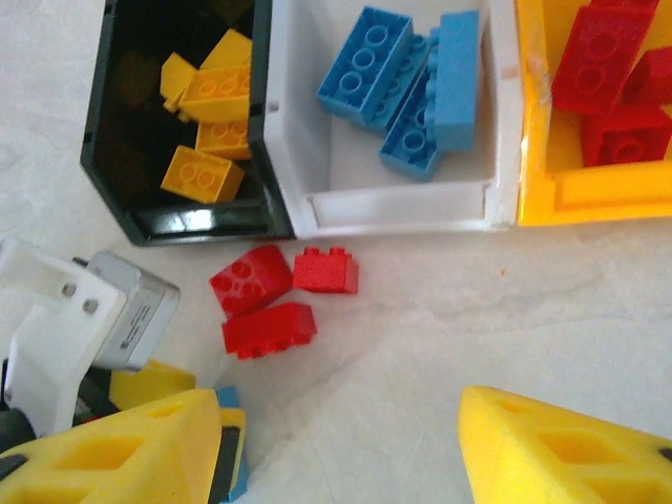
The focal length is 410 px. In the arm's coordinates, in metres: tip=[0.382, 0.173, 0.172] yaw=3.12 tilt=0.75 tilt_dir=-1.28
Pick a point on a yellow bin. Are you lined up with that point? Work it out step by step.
Yellow bin: at (630, 189)
Spot straight below the gripper: (410, 378)
Gap right in the picture ≈ 0.111 m
Gap up in the picture ≈ 0.087 m
Picture right, in the arm's axes = (cos(yaw), sin(yaw)) = (cos(3.12), sin(3.12)) = (-1.000, 0.022)
Picture up, in the arm's axes = (-sin(yaw), cos(yaw)) = (-0.022, -1.000)
Move = gap right × picture right + gap up × picture up = 0.111 × (-1.000, 0.022) + 0.087 × (-0.022, -1.000) = (-0.113, -0.085) m
Target = tip + move = (0.382, 0.173) + (-0.113, -0.085) = (0.269, 0.088) m
Length of the move = √((-0.113)² + (-0.085)²) = 0.141 m
Lined up (within 0.02 m)? 0.141 ≥ 0.02, so no
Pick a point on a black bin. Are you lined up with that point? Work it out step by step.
Black bin: at (184, 223)
Spot straight below the gripper: (410, 378)
Gap right in the picture ≈ -0.132 m
Gap up in the picture ≈ 0.095 m
Picture right, in the arm's axes = (cos(yaw), sin(yaw)) = (cos(3.12), sin(3.12)) = (-1.000, 0.022)
Picture up, in the arm's axes = (-sin(yaw), cos(yaw)) = (-0.022, -1.000)
Move = gap right × picture right + gap up × picture up = -0.132 × (-1.000, 0.022) + 0.095 × (-0.022, -1.000) = (0.130, -0.098) m
Target = tip + move = (0.382, 0.173) + (0.130, -0.098) = (0.512, 0.075) m
Length of the move = √(0.130² + (-0.098)²) = 0.163 m
Lined up (within 0.02 m)? 0.163 ≥ 0.02, so no
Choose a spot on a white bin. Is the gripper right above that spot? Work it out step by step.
White bin: at (399, 205)
Spot straight below the gripper: (410, 378)
Gap right in the picture ≈ 0.003 m
Gap up in the picture ≈ 0.090 m
Picture right, in the arm's axes = (cos(yaw), sin(yaw)) = (cos(3.12), sin(3.12)) = (-1.000, 0.022)
Picture up, in the arm's axes = (-sin(yaw), cos(yaw)) = (-0.022, -1.000)
Move = gap right × picture right + gap up × picture up = 0.003 × (-1.000, 0.022) + 0.090 × (-0.022, -1.000) = (-0.005, -0.090) m
Target = tip + move = (0.382, 0.173) + (-0.005, -0.090) = (0.377, 0.083) m
Length of the move = √((-0.005)² + (-0.090)²) = 0.090 m
Lined up (within 0.02 m)? 0.090 ≥ 0.02, so no
